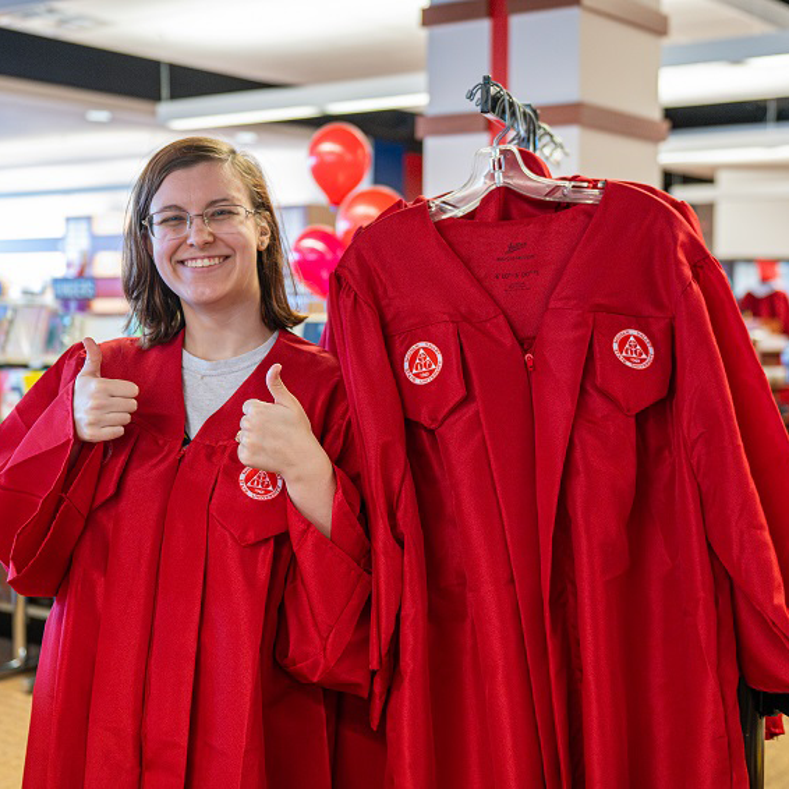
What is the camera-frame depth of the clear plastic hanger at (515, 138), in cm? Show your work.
Edge pixels: (428, 201), (599, 201)
True size across the line of sight ≈ 29.3 cm
Apparent size = 599 - 428 = 171 px
Focal length ≈ 1140 px
Distance from the camera = focal length × true size / apparent size = 1140 × 29.3 / 171 = 195.3 cm
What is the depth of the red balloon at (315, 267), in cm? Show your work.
Edge pixels: (333, 229), (310, 292)
True size across the line of sight ≈ 33.7 cm
Apparent size = √((333 - 310)² + (292 - 229)²) = 67 px
Distance from the camera = focal length × true size / apparent size = 1140 × 33.7 / 67 = 573.4 cm
